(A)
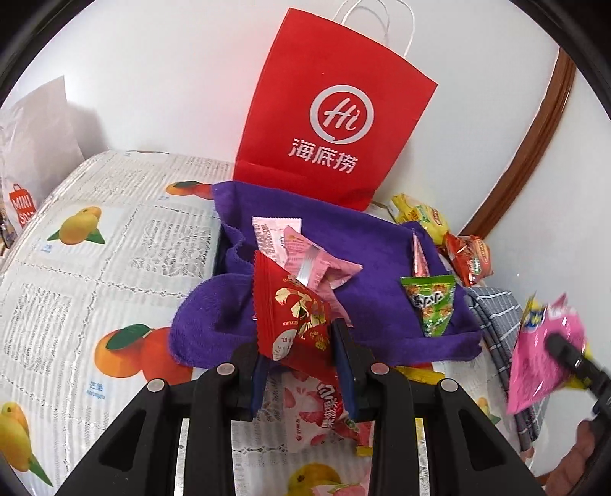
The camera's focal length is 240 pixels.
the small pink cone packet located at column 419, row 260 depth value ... 0.316 metres
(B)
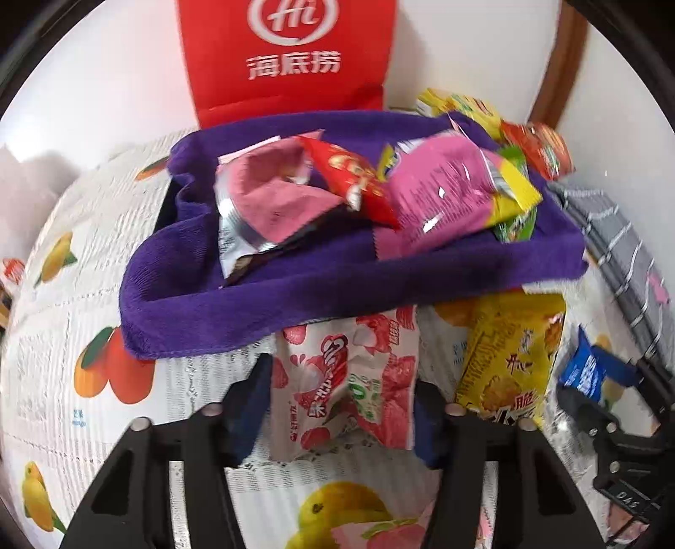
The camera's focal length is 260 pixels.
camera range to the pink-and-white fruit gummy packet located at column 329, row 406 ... 0.104 metres
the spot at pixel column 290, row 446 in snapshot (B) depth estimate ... 0.096 metres
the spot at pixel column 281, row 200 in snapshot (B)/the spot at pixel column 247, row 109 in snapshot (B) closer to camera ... the spot at pixel column 281, row 200 in snapshot (B)
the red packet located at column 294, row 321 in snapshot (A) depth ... 0.092 metres
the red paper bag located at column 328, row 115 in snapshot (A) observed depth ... 0.249 metres
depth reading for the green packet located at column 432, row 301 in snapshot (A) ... 0.241 metres
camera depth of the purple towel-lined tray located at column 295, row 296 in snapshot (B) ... 0.107 metres
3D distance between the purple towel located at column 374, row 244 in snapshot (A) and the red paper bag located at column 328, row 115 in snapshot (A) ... 0.199 metres
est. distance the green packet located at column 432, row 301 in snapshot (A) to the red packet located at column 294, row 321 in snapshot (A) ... 0.217 metres
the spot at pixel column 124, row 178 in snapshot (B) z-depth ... 0.221 metres
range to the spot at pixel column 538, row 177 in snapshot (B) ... 0.175 metres
